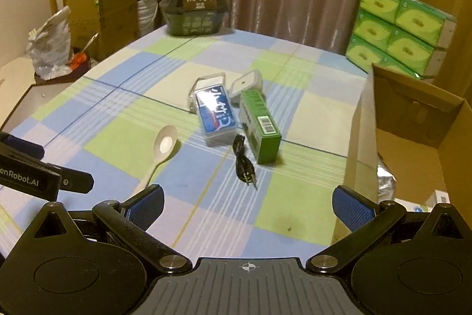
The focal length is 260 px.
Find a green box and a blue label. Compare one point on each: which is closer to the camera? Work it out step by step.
Green box: at (261, 130), depth ~ 35.8 cm
Blue label: at (215, 112), depth ~ 39.9 cm
Depths: 35.8 < 39.9
Closer: green box
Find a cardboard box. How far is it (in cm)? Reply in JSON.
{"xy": [426, 133], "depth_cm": 43.0}
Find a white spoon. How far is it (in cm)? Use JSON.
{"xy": [165, 141], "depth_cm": 38.5}
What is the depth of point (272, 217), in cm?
31.0
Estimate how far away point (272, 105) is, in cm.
50.1
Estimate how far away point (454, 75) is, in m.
0.642
